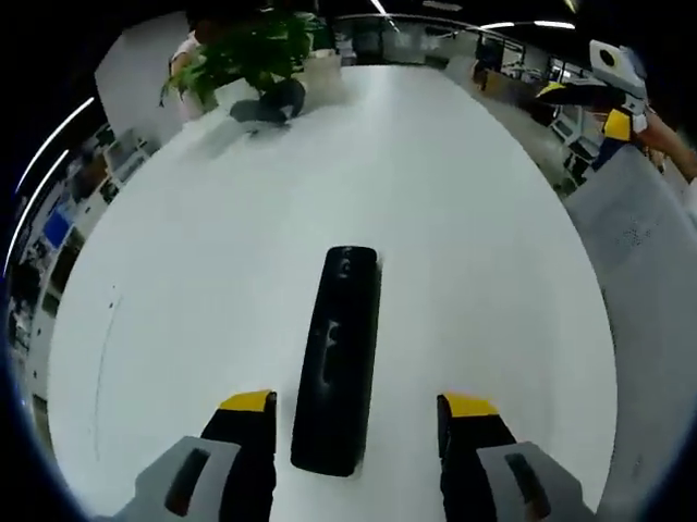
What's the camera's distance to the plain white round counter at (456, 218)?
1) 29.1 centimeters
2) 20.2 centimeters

2)

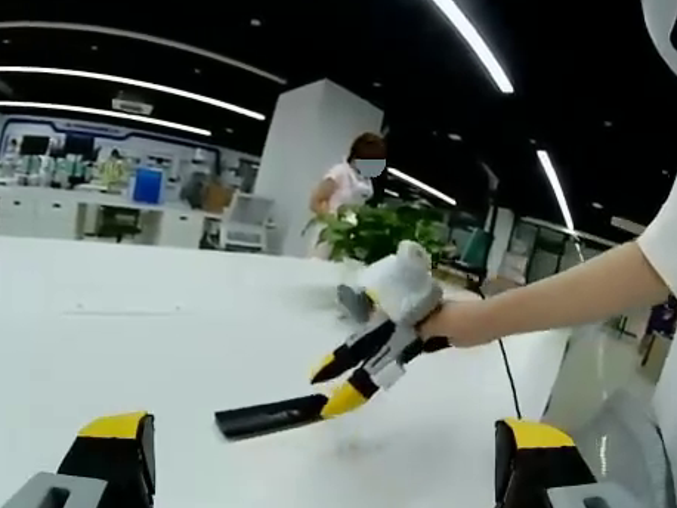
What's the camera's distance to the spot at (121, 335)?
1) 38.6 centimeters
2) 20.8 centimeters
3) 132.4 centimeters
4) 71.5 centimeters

1)

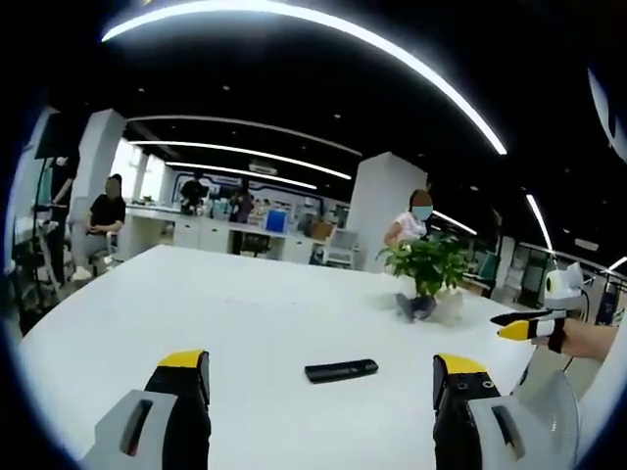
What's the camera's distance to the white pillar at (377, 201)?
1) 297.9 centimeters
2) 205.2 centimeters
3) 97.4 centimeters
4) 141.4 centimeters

1)

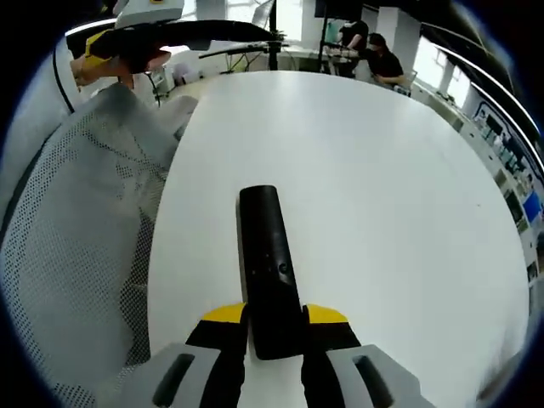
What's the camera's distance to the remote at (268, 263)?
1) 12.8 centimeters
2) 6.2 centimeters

1)

